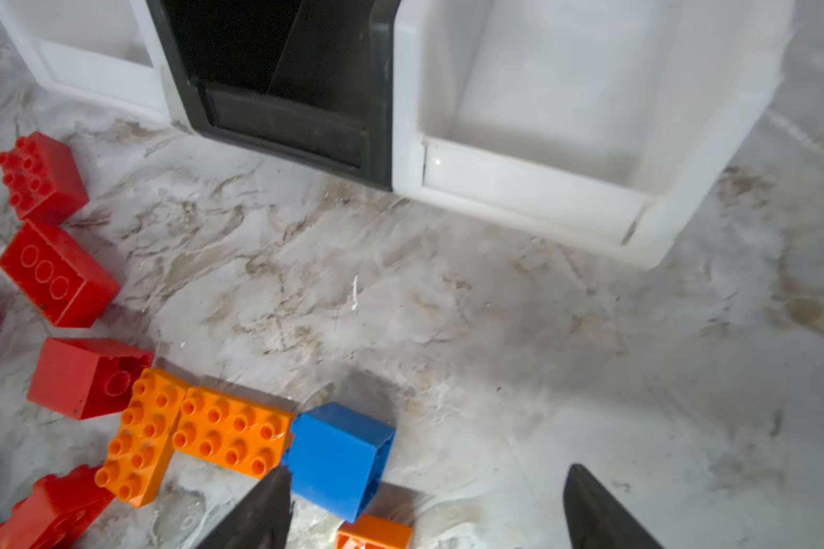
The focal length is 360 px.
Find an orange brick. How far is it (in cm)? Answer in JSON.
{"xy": [131, 474], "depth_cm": 19.5}
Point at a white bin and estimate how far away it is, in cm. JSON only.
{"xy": [585, 87], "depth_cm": 18.6}
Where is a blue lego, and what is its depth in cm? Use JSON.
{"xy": [335, 459], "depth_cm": 15.7}
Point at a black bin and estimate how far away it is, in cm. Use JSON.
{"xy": [275, 41], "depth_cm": 21.7}
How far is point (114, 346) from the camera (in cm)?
20.6
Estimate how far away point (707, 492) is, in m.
0.157
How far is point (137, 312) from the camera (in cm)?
22.2
